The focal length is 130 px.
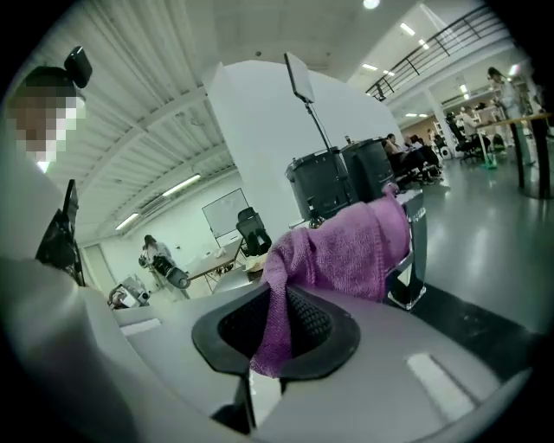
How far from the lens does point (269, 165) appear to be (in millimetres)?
939

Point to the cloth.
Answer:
(346, 247)

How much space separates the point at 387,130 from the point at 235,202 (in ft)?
12.69

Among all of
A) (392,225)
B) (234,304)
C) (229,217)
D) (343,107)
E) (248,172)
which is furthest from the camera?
(229,217)

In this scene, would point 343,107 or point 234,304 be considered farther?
point 343,107

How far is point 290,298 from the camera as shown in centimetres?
9.1

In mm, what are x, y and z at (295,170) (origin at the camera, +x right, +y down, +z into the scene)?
(152, -435, 1144)

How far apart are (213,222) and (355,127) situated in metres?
3.63

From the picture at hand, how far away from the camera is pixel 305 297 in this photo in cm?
7.7

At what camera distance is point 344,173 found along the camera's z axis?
1133 millimetres

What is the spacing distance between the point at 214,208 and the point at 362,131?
3.58 meters

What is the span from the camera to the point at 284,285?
0.10 m

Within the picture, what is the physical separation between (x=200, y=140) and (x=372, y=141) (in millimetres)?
2980

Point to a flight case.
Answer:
(415, 260)

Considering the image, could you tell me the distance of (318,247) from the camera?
11.3 cm

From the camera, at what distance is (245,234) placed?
209.9cm

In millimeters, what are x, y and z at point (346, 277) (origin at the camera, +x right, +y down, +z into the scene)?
(65, 56, 111)

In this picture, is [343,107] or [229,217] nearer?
[343,107]

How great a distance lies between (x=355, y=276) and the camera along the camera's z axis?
0.362ft
